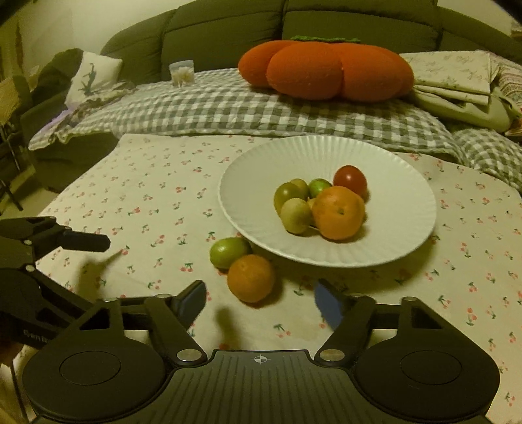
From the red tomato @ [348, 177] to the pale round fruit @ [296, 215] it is eight centimetres.
